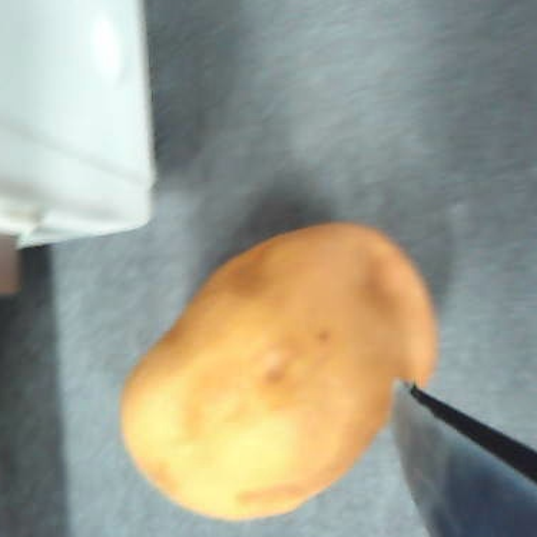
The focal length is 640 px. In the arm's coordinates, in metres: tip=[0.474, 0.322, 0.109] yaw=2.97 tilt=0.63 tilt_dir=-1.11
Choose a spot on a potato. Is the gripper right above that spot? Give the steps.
Potato: pixel (278, 367)
Going straight down, the gripper lands at: (226, 388)
Gap right in the image ≈ 0.013 m
Gap up in the image ≈ 0.006 m
Image right, in the arm's axes = (cos(yaw), sin(yaw)) = (cos(2.97), sin(2.97)) = (-0.985, 0.171)
Image up, in the arm's axes = (-sin(yaw), cos(yaw)) = (-0.171, -0.985)
Move = gap right × image right + gap up × image up = 0.013 × (-0.985, 0.171) + 0.006 × (-0.171, -0.985) = (-0.014, -0.004) m
Goal = tip + move = (0.474, 0.322) + (-0.014, -0.004) = (0.460, 0.318) m
Length of the move = √((-0.014)² + (-0.004)²) = 0.015 m
Lined up (within 0.02 m)? 0.015 < 0.02, so yes
